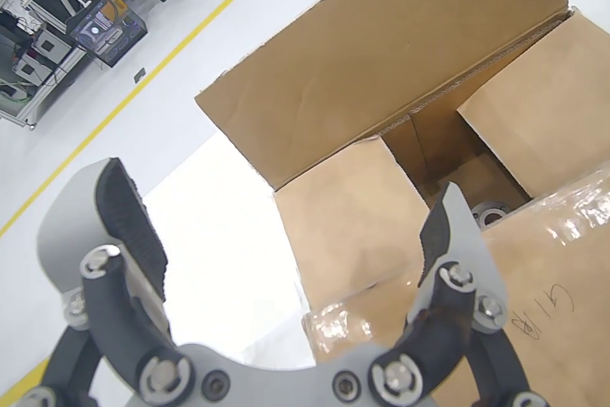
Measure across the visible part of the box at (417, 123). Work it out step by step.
Real size ≈ 30.2 cm
Opposite edges: (284, 225), (569, 9)
Apparent size = √((569 − 284)² + (225 − 9)²) = 358 px
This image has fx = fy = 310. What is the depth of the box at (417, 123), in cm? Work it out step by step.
Depth = focal length × real size ÷ apparent size = 310 × 30.2 ÷ 358 = 26.2 cm
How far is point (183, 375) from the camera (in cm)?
5.8
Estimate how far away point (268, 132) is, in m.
0.279
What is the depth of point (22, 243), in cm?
215.3
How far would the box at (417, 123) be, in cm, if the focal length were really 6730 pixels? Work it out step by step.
Depth = focal length × real size ÷ apparent size = 6730 × 30.2 ÷ 358 = 567.7 cm
